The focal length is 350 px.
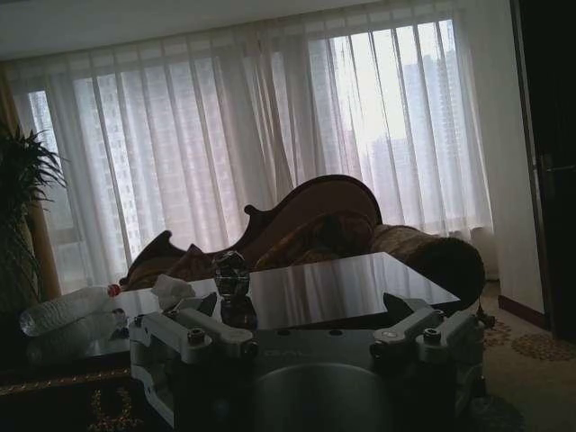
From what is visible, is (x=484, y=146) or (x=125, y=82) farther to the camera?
(x=125, y=82)

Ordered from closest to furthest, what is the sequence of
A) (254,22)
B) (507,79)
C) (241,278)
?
(241,278) < (507,79) < (254,22)

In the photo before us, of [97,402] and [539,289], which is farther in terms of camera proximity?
[539,289]

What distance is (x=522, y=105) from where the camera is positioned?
184.4 cm

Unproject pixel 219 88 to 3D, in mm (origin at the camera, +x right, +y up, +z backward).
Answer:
(-501, 1012, -2733)

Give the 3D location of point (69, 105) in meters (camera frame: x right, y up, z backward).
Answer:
(-1.679, 0.886, -2.739)

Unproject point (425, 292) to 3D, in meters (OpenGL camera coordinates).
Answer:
(0.249, -0.130, -0.616)

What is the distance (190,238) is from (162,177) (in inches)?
20.99

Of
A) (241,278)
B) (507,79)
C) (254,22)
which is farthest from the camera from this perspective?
(254,22)

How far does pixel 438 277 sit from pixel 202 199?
6.386 feet

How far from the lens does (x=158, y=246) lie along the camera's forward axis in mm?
2222

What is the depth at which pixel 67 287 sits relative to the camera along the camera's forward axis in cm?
281.8

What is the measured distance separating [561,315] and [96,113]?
335.2 centimetres

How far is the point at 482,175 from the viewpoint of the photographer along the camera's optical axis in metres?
2.81

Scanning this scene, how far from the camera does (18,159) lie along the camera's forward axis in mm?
2064

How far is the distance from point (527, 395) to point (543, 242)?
80.6cm

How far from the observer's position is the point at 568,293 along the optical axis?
1.83 m

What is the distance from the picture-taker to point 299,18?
2723 millimetres

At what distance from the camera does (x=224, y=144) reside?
276.6cm

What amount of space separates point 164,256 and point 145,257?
4.80 inches

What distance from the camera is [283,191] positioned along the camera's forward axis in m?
2.77

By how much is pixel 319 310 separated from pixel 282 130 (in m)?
2.34
